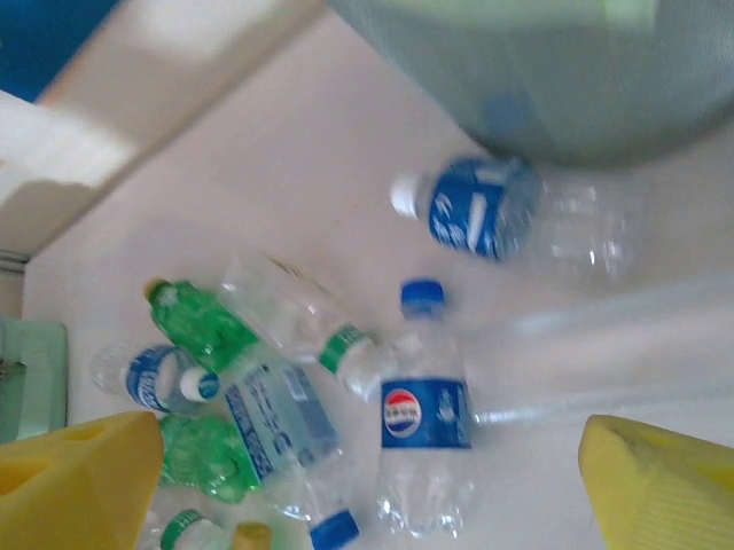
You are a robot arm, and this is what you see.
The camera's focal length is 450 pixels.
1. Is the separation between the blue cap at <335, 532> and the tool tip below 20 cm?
no
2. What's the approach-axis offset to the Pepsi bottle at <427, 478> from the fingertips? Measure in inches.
4.3 in
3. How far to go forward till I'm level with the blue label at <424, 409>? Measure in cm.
13.3 cm
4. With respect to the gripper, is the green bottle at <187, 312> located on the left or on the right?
left
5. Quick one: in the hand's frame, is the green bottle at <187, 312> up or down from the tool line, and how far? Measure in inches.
down 5.6 in
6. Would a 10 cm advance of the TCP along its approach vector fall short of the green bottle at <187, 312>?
yes
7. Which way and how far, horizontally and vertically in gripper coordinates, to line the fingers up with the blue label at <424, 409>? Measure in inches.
right 1.3 in; down 4.6 in
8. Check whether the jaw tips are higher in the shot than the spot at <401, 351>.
no
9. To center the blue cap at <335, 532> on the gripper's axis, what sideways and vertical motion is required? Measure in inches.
left 0.9 in; down 8.6 in
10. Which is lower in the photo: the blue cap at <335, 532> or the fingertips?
the blue cap at <335, 532>
